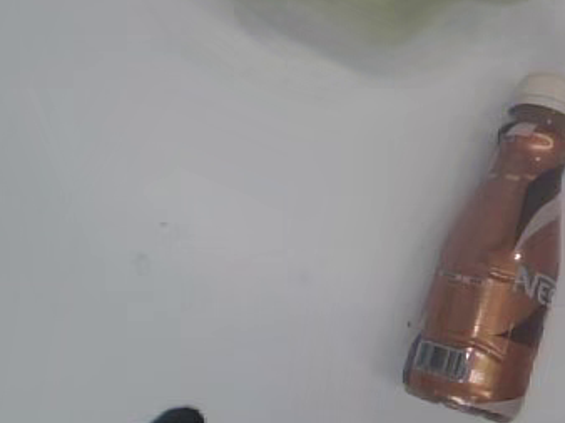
Wider than 0.8 in? I mean the bottle at (473, 350). Return a boolean. true
Need to know how long the bottle at (473, 350) is before moving on. 6.4 in
